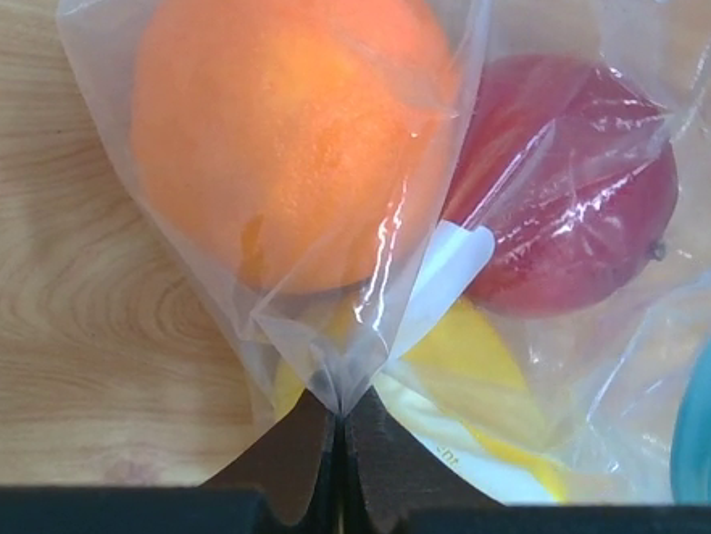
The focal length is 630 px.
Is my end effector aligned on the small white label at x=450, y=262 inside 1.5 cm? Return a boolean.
false
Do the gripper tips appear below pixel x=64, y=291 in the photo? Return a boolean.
true
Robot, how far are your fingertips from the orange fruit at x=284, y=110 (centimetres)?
6.3 cm
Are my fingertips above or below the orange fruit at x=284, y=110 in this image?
below
